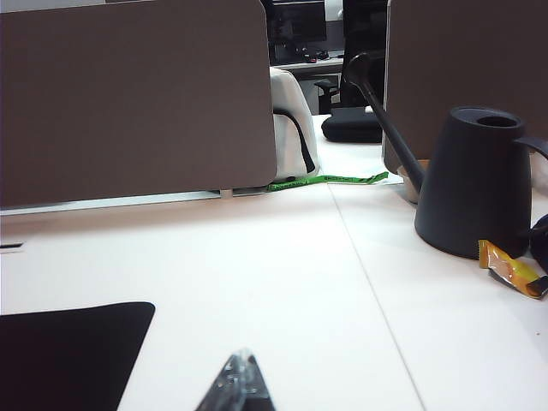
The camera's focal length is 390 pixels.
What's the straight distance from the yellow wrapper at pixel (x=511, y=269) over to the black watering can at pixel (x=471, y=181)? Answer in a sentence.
That's roughly 11.2 centimetres.
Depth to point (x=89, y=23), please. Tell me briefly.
Somewhere near 60.5 centimetres.
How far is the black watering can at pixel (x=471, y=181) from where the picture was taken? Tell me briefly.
Roughly 47.8 centimetres.
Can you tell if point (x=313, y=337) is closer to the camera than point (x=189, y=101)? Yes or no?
yes
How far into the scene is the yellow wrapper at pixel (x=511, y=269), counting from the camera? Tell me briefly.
Close to 44.9 centimetres.
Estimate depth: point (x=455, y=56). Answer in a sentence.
The camera is 63.3 centimetres from point (x=455, y=56).
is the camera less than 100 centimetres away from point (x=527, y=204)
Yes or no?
yes
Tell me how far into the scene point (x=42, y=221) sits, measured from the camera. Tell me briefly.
Looks like 70.7 centimetres.
